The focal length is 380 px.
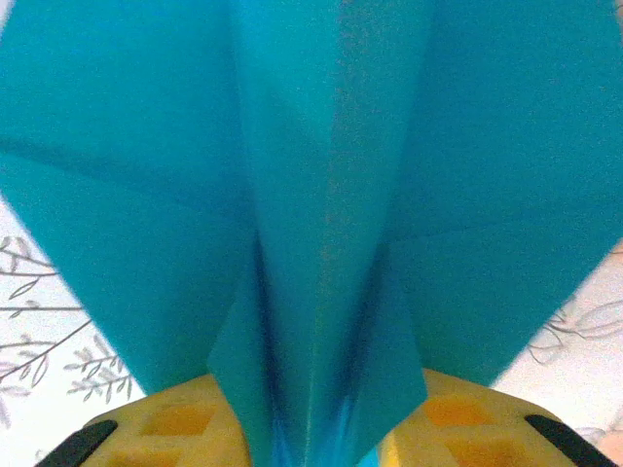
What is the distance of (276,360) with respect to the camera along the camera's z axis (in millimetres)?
89

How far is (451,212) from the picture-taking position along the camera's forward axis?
9.3 centimetres

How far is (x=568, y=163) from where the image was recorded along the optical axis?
9.3cm

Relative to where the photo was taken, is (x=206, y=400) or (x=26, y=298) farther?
(x=26, y=298)

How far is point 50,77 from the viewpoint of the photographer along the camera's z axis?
89 mm

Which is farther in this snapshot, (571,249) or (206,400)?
(571,249)

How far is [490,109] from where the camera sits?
0.092 metres

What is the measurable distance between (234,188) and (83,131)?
0.039 m

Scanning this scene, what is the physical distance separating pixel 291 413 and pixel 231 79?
0.263 feet

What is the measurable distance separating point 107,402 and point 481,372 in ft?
0.319

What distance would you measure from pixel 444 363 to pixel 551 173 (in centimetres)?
5.4

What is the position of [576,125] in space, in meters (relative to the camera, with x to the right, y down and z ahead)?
(0.065, -0.026, 0.093)

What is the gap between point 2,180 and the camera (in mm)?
90

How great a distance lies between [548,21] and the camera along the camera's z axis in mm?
90

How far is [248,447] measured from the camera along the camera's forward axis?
7.1cm

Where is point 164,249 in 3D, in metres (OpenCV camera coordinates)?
(-0.036, 0.004, 0.090)
